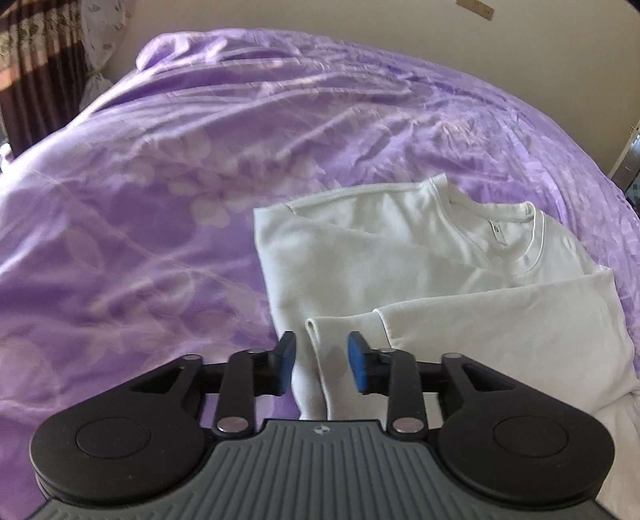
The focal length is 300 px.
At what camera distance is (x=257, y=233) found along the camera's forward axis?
0.749 feet

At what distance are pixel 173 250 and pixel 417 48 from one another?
1.747 m

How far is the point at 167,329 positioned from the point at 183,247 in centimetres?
6.7

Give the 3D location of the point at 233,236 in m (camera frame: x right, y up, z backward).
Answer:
(-0.067, 0.023, -0.226)

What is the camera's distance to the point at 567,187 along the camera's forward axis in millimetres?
431

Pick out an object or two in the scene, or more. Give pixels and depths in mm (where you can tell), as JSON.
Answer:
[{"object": "small white long-sleeved shirt", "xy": [400, 257], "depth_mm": 237}, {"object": "sleeve cuff", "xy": [317, 343], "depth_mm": 160}, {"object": "purple bedspread", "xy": [161, 180], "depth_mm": 223}, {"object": "dark curtain", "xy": [35, 68]}, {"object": "cream wall", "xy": [359, 20], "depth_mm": 1169}]

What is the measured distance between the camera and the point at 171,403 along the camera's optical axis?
0.063 m

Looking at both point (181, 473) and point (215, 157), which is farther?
point (215, 157)

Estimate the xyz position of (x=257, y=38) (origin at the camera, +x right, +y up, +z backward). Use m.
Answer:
(-0.149, 0.546, -0.555)

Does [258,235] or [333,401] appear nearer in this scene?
[333,401]

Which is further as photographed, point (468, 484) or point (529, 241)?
point (529, 241)

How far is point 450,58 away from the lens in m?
1.311

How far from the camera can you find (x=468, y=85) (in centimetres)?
72.4

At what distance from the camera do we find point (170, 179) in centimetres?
22.8

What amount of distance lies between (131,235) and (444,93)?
2.537ft

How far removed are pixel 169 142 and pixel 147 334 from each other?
0.588 feet

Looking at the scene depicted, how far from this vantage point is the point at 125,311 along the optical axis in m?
0.166

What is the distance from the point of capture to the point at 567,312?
255 millimetres
